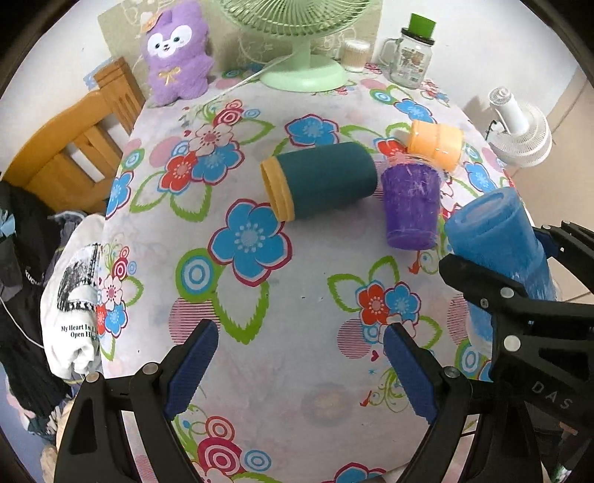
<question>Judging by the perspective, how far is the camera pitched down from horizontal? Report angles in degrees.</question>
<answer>67</answer>
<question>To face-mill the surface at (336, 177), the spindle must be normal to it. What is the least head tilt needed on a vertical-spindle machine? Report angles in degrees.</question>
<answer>31</answer>
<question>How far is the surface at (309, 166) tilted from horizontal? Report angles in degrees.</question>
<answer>11</answer>
